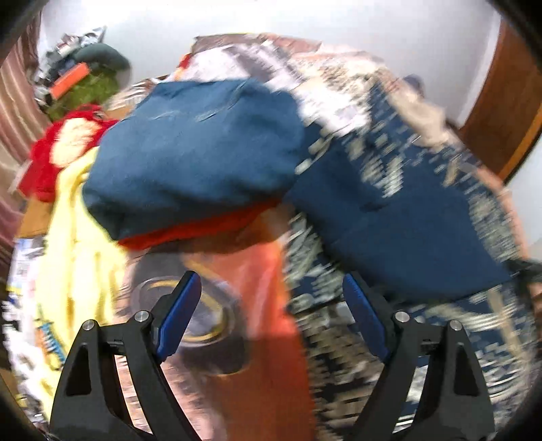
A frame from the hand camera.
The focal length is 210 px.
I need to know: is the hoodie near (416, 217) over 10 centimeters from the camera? Yep.
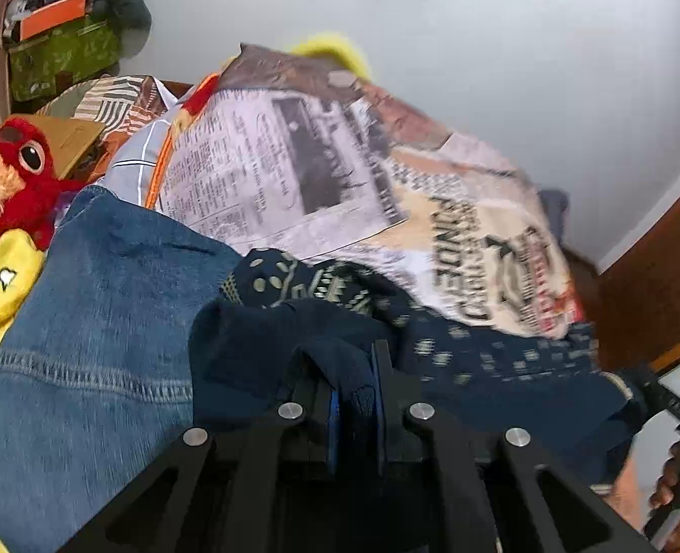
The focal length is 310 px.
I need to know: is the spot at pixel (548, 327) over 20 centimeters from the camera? Yep.
